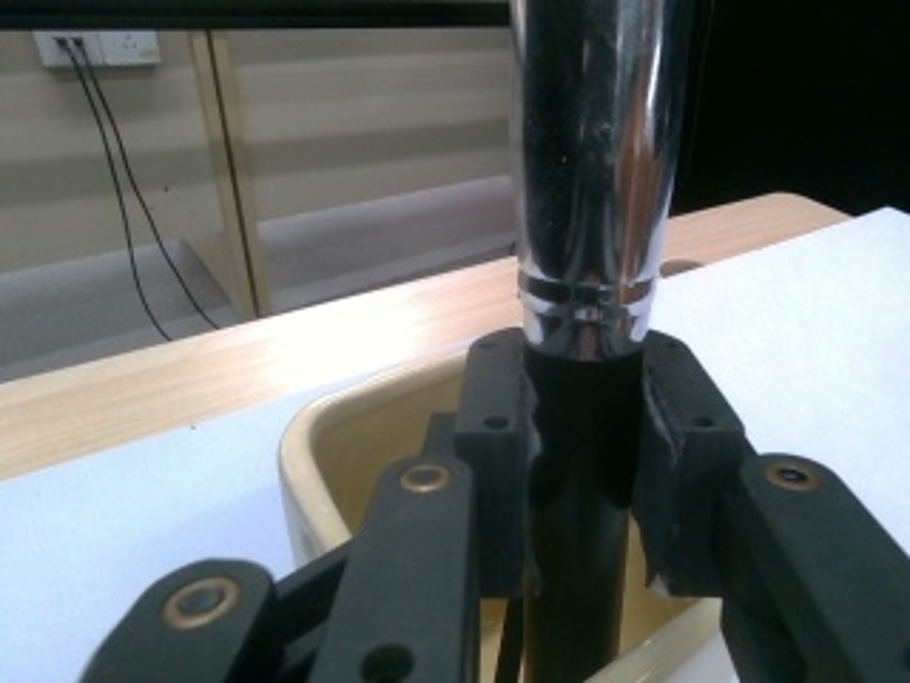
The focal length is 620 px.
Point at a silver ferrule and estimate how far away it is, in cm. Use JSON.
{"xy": [601, 49], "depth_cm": 6.7}
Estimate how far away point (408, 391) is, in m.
0.139
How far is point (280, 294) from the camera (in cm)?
151.6
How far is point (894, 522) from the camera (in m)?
0.258
